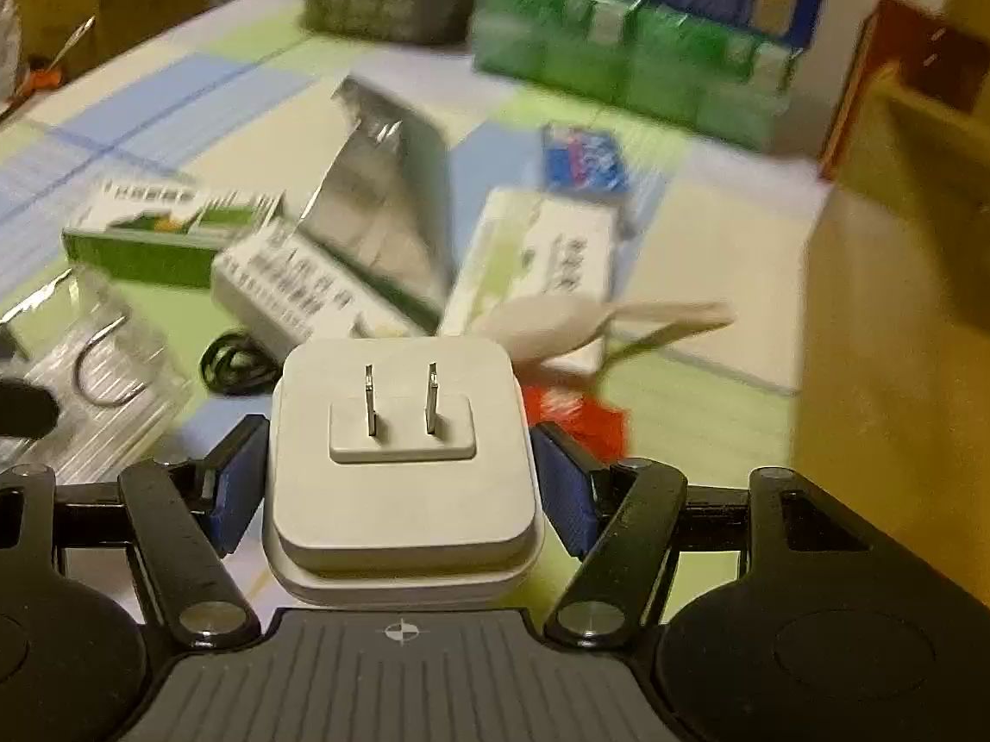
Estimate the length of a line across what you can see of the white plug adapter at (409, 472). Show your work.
Real size: about 5.1 cm
Edges: (268, 475), (533, 470)
Apparent size = sqrt((533 - 268)^2 + (475 - 470)^2) = 265 px
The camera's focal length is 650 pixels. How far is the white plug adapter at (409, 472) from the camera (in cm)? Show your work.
Depth = focal length * real size / apparent size = 650 * 5.1 / 265 = 12.5 cm
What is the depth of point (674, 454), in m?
0.257
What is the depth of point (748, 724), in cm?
3.9
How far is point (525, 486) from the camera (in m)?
0.117
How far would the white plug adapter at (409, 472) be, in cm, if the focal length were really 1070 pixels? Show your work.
Depth = focal length * real size / apparent size = 1070 * 5.1 / 265 = 20.6 cm
